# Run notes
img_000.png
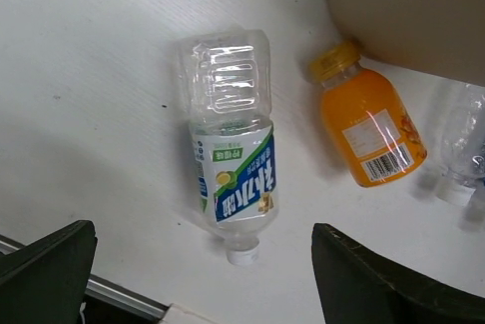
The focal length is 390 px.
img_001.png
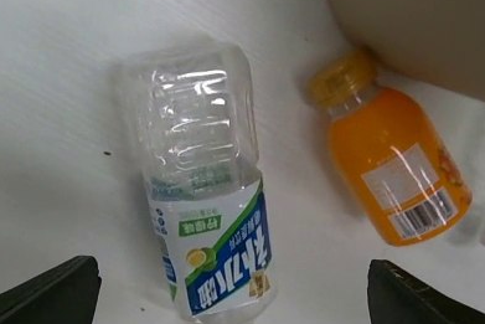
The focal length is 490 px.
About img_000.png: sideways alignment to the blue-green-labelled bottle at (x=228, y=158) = right: 14 mm
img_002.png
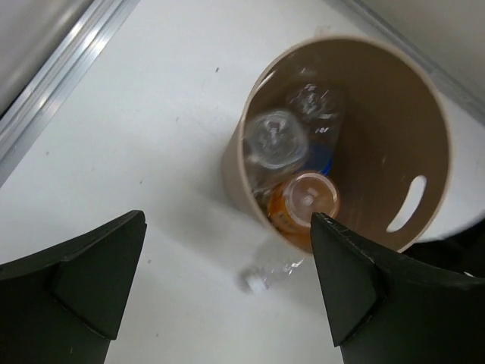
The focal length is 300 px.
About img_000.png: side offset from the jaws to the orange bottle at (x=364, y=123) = right: 122 mm
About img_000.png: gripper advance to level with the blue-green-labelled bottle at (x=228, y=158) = 120 mm
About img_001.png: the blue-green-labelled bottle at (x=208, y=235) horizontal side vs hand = left
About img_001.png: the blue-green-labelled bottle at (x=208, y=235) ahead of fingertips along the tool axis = 72 mm
